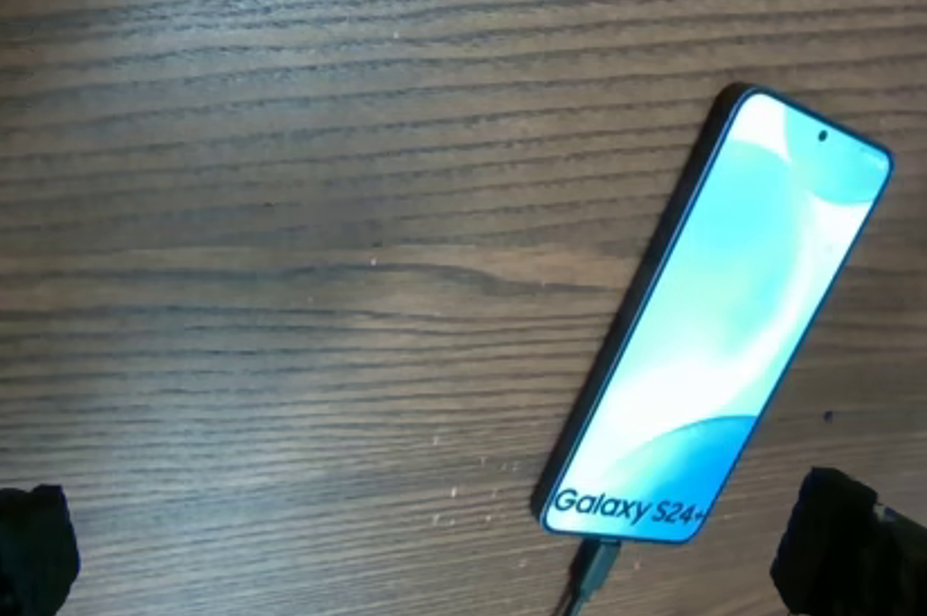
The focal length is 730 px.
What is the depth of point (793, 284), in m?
0.244
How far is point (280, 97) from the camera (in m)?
0.174
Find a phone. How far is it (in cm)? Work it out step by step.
Location: (788, 176)
Endpoints: (605, 535), (816, 113)
Size in the image = √((816 - 605)² + (535 - 113)²) = 472 px
True size ≈ 15.6 cm
Distance from the camera = focal length · true size / size in the image = 730 · 15.6 / 472 = 24.1 cm
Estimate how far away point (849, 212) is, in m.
0.241
